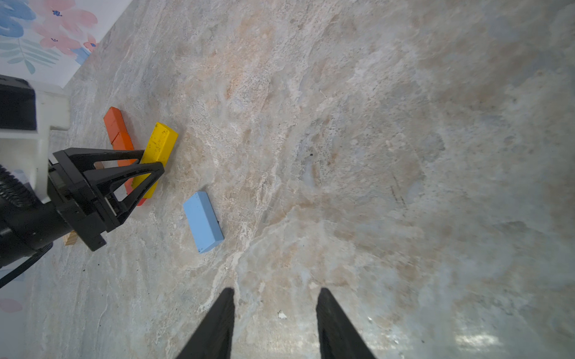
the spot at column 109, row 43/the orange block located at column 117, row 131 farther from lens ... spot at column 109, row 43
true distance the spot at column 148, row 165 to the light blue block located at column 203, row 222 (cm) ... 10
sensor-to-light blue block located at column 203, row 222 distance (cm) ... 23
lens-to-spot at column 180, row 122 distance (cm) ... 29
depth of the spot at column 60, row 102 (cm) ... 16
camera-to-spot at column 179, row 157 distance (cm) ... 28
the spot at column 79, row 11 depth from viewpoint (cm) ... 40
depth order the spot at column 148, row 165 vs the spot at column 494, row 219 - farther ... spot at column 148, row 165
